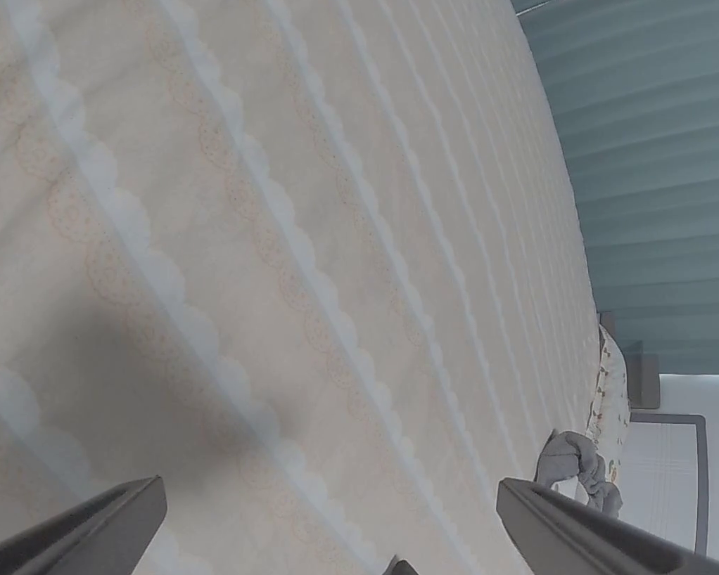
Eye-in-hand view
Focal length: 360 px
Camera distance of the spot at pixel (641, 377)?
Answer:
~147.5 cm.
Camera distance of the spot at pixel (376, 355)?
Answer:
~24.7 cm.
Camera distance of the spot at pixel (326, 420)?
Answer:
~20.7 cm.
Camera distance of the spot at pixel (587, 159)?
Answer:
~130.6 cm.
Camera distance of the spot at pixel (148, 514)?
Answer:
~7.1 cm.
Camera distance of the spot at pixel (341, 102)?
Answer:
~24.4 cm.
